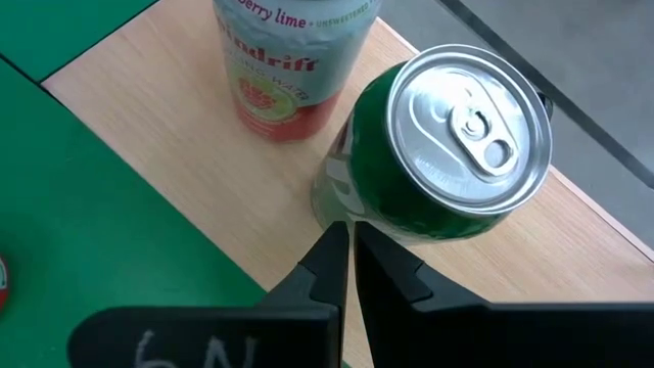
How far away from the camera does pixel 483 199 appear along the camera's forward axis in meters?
0.101

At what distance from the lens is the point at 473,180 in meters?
0.102

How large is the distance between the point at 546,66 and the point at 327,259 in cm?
170.8

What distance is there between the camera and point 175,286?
226 mm

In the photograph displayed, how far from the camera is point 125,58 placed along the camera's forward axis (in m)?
0.210

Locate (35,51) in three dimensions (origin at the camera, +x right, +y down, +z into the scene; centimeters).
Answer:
(-21.7, -9.6, 24.5)

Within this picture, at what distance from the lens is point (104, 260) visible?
0.222 meters

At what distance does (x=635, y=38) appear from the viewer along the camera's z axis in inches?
60.77

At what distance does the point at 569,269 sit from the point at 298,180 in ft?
0.660

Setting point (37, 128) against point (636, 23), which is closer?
point (37, 128)

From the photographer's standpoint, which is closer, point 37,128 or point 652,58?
point 37,128

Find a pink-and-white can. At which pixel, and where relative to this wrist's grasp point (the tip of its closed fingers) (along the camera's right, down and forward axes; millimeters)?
(297, 61), offset (-21, -63, 14)

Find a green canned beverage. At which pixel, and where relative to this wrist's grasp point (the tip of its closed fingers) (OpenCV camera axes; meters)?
[450, 134], offset (0.028, -0.033, -0.006)

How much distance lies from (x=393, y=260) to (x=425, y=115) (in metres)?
0.049

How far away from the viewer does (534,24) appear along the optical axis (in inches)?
57.20

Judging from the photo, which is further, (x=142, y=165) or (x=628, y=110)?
(x=628, y=110)

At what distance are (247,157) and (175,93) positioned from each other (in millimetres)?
62

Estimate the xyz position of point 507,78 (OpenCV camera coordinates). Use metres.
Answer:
(0.061, -0.035, 0.111)

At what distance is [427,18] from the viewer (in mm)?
1345
